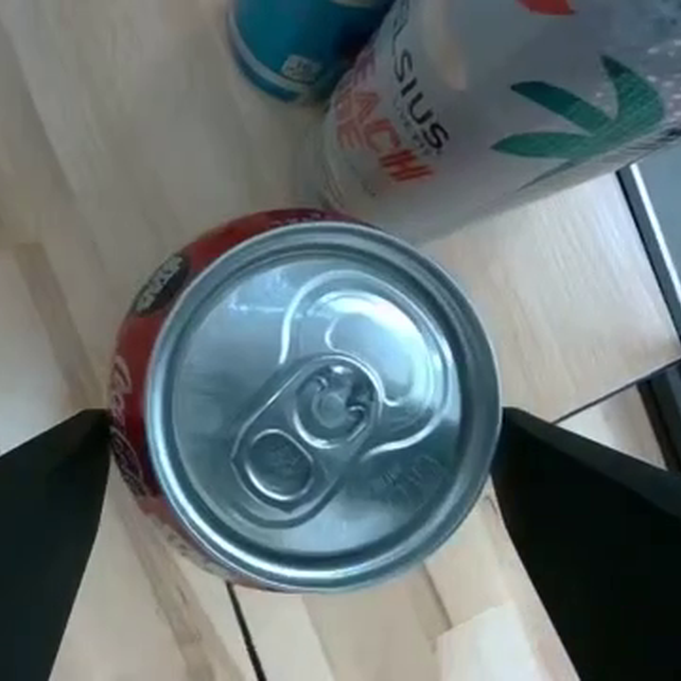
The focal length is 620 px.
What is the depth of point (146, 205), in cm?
20.9
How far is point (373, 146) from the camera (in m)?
0.14
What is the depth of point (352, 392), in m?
0.09
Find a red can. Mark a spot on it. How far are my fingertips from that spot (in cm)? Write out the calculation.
Where the fingertips would meet: at (312, 440), depth ≈ 10.9 cm
Red can: at (303, 426), depth ≈ 9.2 cm
Ahead = object depth − fingertip depth = 9.2 − 10.9 = -1.7 cm
Right of the fingertips ≈ -0.3 cm
Down from the fingertips ≈ -0.5 cm
Distance = √(ahead² + right² + down²) = √((-1.7)² + (-0.3)² + (-0.5)²) = 1.8 cm
